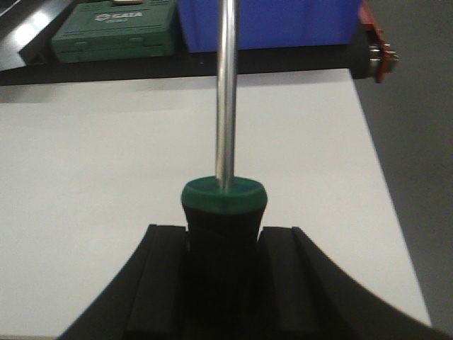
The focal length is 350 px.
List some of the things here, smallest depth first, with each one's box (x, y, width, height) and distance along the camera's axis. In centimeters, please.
1. blue plastic bin: [178, 0, 183, 52]; 90.2 cm
2. red metal clamp: [359, 0, 40, 83]; 91.1 cm
3. green tool case: [52, 0, 128, 62]; 97.3 cm

